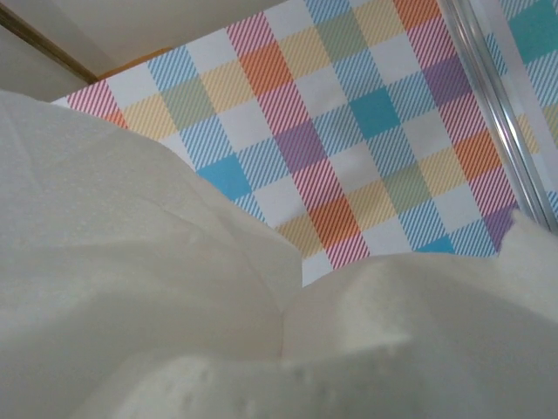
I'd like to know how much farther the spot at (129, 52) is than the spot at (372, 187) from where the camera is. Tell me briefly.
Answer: 160.9 centimetres behind.
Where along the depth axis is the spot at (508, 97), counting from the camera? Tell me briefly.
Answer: 70.3 centimetres from the camera.
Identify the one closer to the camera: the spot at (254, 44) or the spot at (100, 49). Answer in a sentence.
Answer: The spot at (254, 44) is nearer the lens.
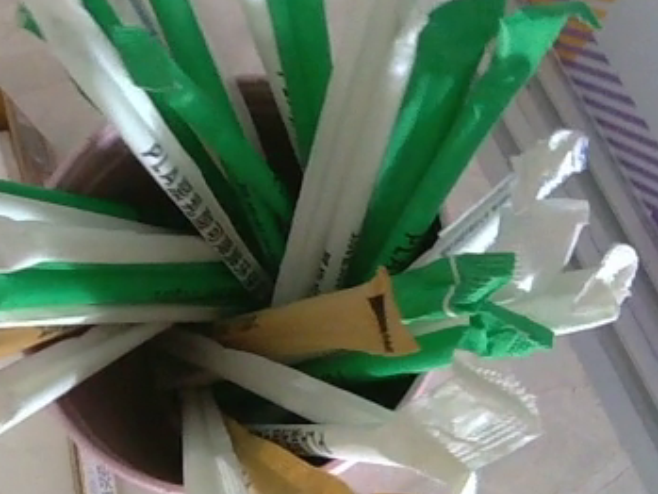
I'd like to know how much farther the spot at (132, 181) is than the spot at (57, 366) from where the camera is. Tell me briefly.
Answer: 5.5 centimetres behind.
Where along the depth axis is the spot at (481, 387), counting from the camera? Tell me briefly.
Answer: 11.5 centimetres from the camera.
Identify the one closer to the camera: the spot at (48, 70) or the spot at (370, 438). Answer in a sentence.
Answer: The spot at (370, 438) is nearer the lens.
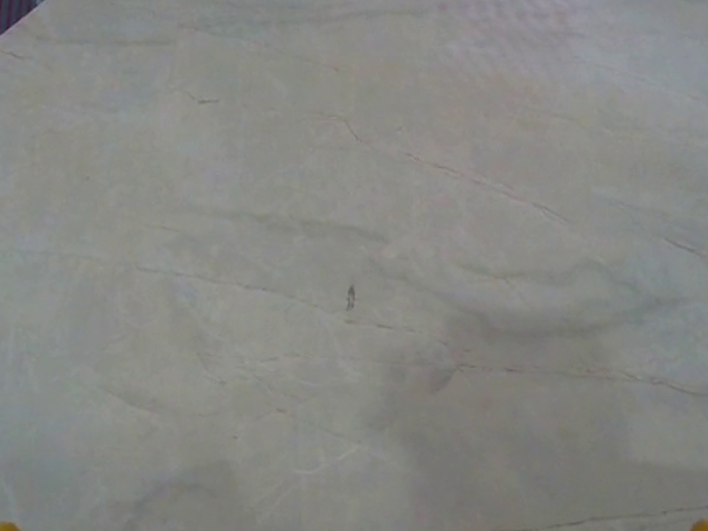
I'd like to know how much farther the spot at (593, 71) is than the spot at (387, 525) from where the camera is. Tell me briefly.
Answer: 15.9 centimetres behind.
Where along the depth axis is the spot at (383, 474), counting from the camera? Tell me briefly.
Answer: 16.4 centimetres from the camera.
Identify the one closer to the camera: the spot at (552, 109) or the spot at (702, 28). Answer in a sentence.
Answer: The spot at (552, 109) is nearer the lens.
